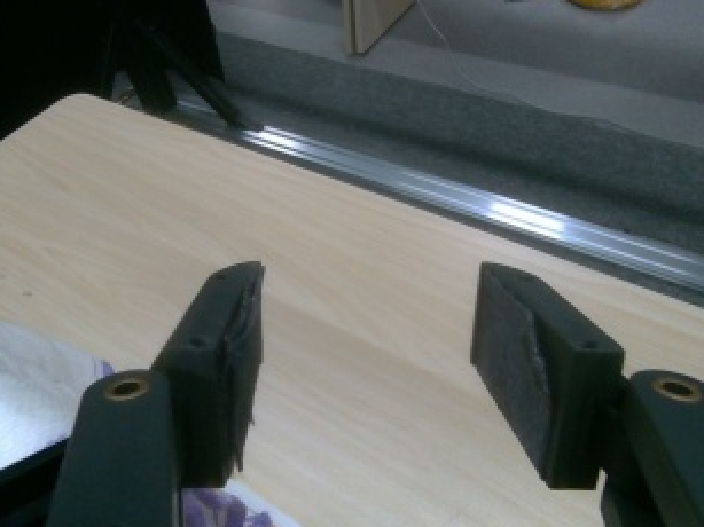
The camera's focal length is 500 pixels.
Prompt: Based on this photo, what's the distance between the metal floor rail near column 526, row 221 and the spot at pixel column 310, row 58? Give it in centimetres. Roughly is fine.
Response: 93cm.

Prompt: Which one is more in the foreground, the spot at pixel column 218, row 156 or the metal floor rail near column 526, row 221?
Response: The spot at pixel column 218, row 156.

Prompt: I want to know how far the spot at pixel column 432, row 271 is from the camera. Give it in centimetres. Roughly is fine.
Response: 35cm.

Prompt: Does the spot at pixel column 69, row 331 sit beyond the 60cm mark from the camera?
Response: Nope.

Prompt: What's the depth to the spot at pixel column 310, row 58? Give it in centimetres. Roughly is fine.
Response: 166cm.

